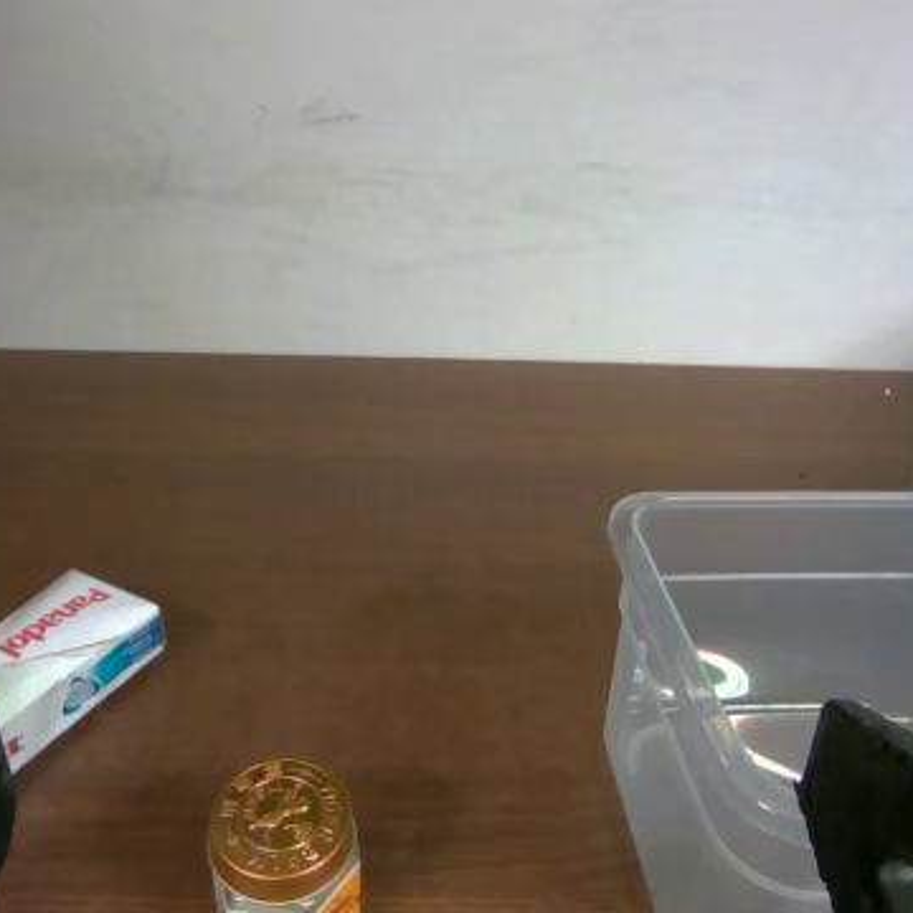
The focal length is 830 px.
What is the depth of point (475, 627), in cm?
37.3
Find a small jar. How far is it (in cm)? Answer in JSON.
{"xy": [287, 863], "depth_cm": 21.4}
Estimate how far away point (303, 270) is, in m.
0.614
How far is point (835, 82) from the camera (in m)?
0.560
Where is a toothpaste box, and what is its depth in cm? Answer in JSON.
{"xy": [72, 645], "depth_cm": 31.1}
